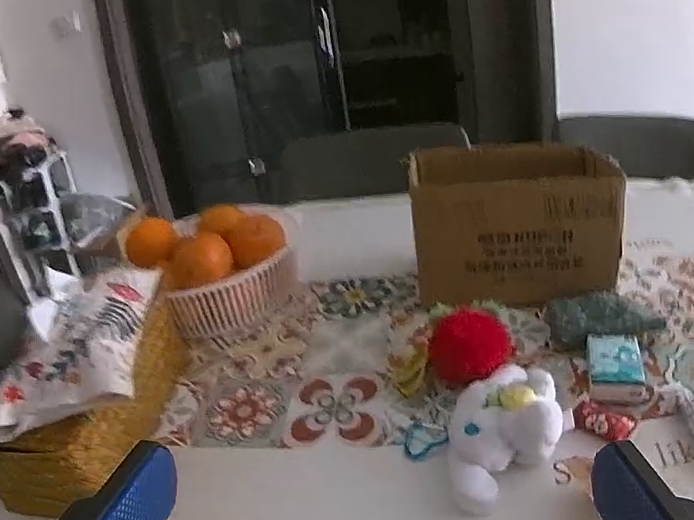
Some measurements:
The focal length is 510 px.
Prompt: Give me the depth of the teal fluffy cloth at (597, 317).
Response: about 19.5 in

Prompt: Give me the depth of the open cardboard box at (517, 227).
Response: about 20.3 in

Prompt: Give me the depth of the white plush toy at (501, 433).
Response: about 14.4 in

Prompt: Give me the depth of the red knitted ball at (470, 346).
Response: about 17.5 in

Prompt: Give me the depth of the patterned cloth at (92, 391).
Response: about 12.8 in

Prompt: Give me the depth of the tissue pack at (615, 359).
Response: about 17.2 in

